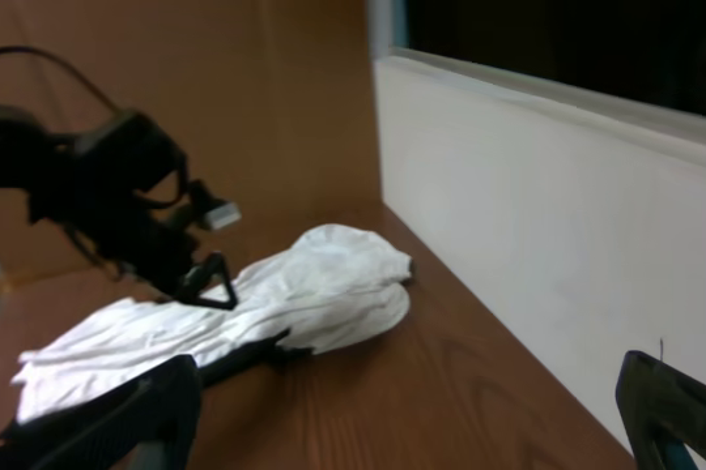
What's the lateral misalignment of the bright white zone relative to the jaws?
A) right by 22.5 centimetres
B) left by 22.5 centimetres

A) right by 22.5 centimetres

remaining TCP advance to the bright white zone?
A) 17.4 centimetres
B) 9.3 centimetres
C) 61.1 centimetres
D) 32.6 centimetres

D) 32.6 centimetres

